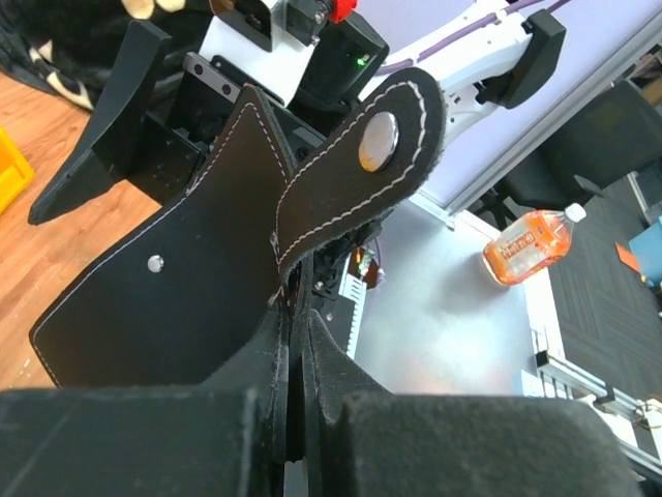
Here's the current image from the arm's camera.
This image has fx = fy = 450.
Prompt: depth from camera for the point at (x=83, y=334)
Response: Approximately 18.1 cm

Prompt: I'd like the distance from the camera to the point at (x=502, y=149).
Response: Approximately 89.8 cm

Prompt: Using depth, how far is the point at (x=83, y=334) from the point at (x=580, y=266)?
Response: Approximately 359.8 cm

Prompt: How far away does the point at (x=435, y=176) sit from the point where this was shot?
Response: Approximately 97.4 cm

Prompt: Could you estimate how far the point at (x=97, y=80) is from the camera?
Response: Approximately 62.0 cm

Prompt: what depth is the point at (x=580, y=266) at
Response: Approximately 326.5 cm

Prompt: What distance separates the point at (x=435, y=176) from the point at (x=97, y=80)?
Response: Approximately 66.8 cm

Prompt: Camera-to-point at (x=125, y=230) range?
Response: Approximately 56.9 cm

